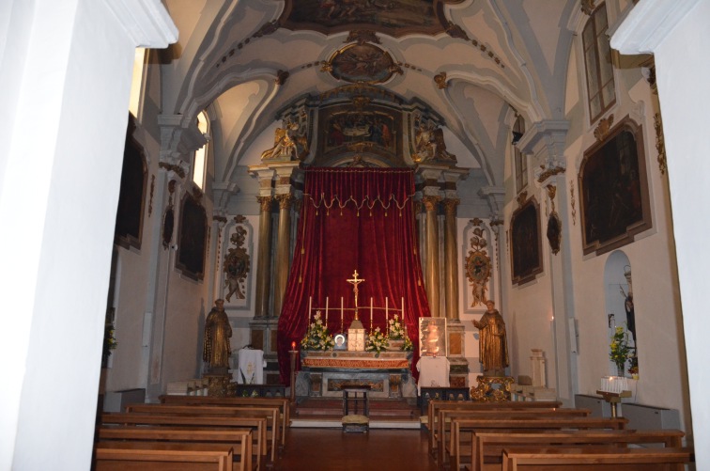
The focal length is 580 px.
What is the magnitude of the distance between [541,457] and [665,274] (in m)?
4.80

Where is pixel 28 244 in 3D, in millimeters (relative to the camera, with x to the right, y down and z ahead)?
(-1281, 37, 2291)

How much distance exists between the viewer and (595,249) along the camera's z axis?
9.58 meters

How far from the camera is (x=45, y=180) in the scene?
2.34 metres

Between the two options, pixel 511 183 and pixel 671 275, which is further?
pixel 511 183

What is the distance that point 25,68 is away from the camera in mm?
2490

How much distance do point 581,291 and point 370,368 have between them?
17.0ft

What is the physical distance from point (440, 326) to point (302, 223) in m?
4.62

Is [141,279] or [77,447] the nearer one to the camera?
[77,447]

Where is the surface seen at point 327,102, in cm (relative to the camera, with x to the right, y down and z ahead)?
(-79, -380, 1666)

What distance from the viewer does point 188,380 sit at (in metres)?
13.0

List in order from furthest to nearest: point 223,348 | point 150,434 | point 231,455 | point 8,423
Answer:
1. point 223,348
2. point 150,434
3. point 231,455
4. point 8,423

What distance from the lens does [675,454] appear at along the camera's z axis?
4.04 m

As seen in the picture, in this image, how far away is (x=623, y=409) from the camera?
325 inches

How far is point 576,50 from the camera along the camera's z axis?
35.5ft

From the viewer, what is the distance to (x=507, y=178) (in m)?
15.4

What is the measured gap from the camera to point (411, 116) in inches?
653

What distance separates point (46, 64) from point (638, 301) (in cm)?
806

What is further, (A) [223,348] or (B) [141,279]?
(A) [223,348]

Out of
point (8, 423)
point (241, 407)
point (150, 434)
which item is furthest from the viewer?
point (241, 407)

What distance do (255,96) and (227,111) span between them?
86 cm

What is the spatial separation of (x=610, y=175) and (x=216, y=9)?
24.6 ft

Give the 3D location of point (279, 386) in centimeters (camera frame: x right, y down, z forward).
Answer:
(-171, 341, 1318)
